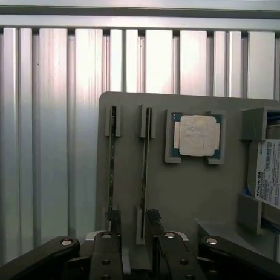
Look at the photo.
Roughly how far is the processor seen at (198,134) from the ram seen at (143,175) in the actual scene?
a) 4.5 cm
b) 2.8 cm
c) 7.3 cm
c) 7.3 cm

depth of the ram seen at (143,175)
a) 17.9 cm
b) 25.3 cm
b) 25.3 cm

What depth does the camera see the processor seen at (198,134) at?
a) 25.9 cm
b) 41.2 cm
a) 25.9 cm

